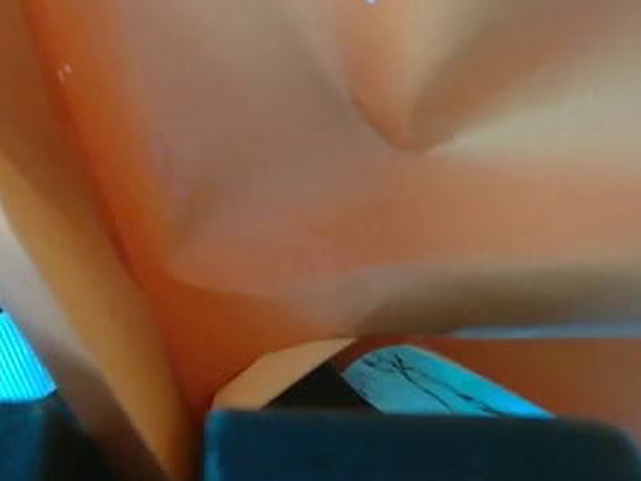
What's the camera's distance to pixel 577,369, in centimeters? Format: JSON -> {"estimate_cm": 13.7}
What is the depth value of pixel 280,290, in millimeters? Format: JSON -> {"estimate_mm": 94}
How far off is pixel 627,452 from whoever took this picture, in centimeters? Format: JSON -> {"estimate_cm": 3.5}
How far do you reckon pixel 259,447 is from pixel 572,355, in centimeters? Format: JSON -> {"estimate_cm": 11.5}
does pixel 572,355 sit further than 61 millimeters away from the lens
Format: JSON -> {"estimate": true}
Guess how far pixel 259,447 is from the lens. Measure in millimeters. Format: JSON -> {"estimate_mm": 33}
